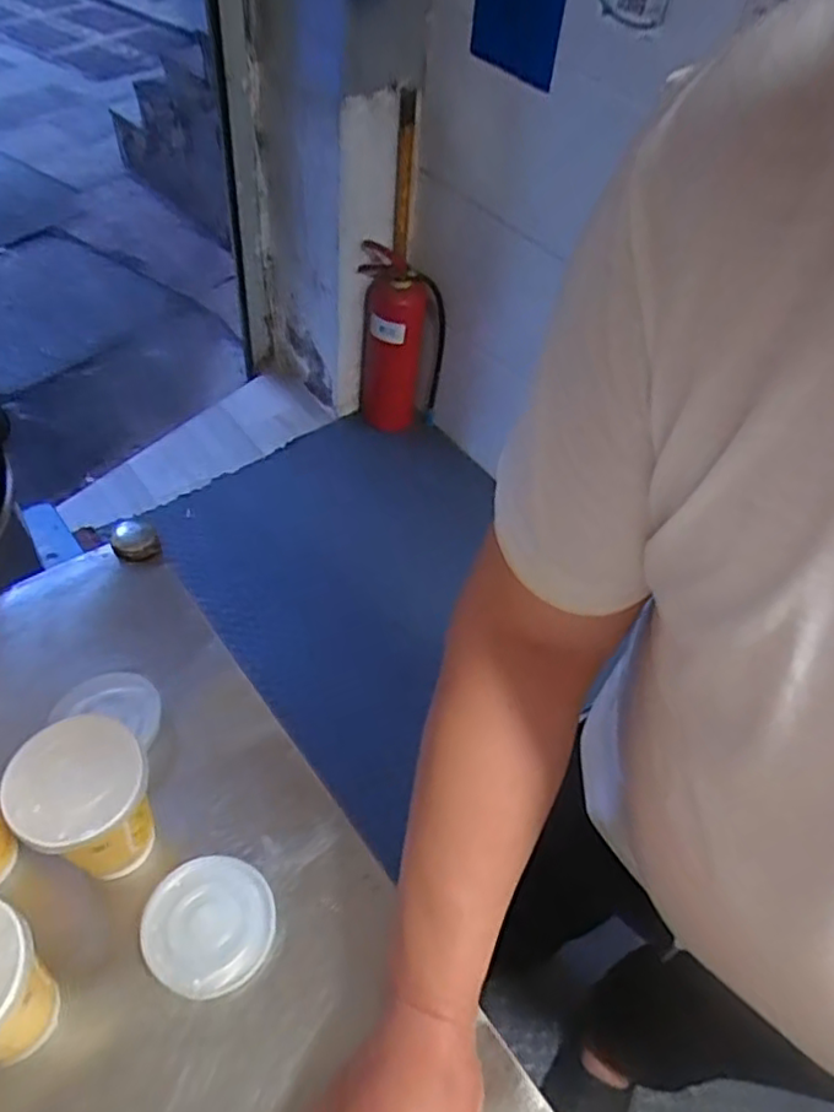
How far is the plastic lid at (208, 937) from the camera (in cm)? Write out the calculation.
Edge pixels: (206, 856), (206, 1001)
Physical size ≈ 9.4 cm
Apparent size = 1001 − 856 = 145 px
Focal length ≈ 740 px
Distance from the camera = focal length × physical size ÷ apparent size = 740 × 9.4 ÷ 145 = 48.0 cm
